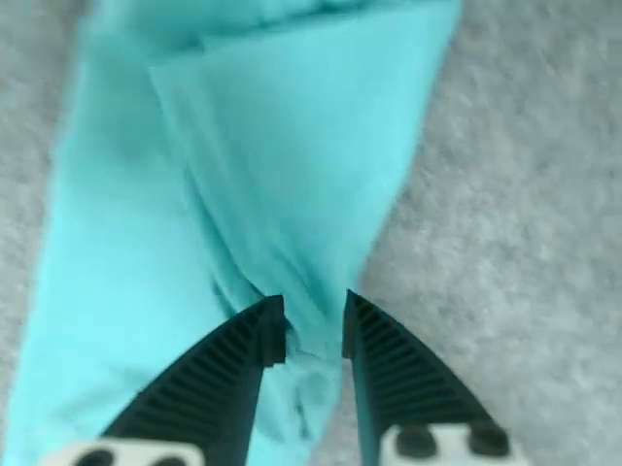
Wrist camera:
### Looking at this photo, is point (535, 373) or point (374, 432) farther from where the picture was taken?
Point (535, 373)

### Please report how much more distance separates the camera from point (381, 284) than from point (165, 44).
27 millimeters

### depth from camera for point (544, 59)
151 millimeters

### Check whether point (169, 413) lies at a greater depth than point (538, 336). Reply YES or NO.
NO

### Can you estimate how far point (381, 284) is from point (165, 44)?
121 millimeters

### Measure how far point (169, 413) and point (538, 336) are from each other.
157 millimeters

